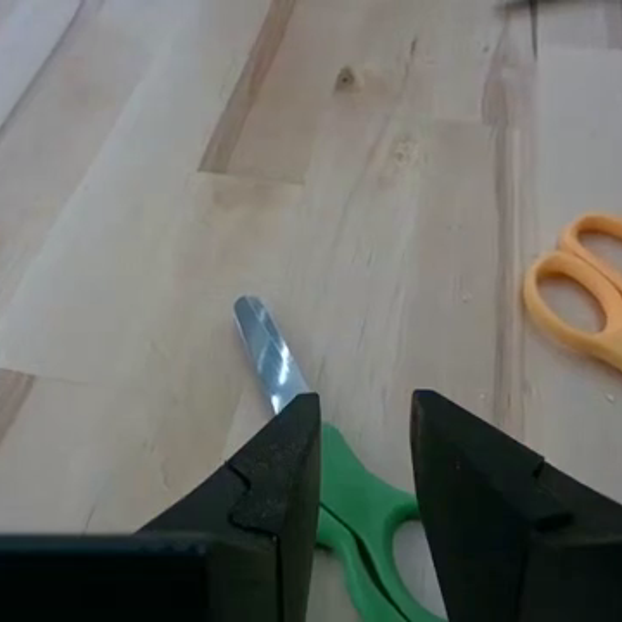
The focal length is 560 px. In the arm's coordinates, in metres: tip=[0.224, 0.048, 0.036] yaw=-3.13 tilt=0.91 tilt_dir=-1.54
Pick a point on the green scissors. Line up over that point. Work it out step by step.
Green scissors: at (344, 501)
Spot straight below the gripper: (358, 484)
Gap right in the picture ~ -0.004 m
Gap up in the picture ~ -0.005 m
Picture right, in the arm's axes = (cos(yaw), sin(yaw)) = (cos(-3.13), sin(-3.13)) = (-1.000, -0.012)
Picture up, in the arm's axes = (-sin(yaw), cos(yaw)) = (0.012, -1.000)
Move = gap right * picture right + gap up * picture up = -0.004 * (-1.000, -0.012) + (-0.005) * (0.012, -1.000) = (0.004, 0.005) m
Goal = tip + move = (0.224, 0.048) + (0.004, 0.005) = (0.228, 0.053) m
Distance to move = sqrt(0.004**2 + 0.005**2) = 0.006 m
Lined up already (within 0.02 m)? 0.006 < 0.02, so yes
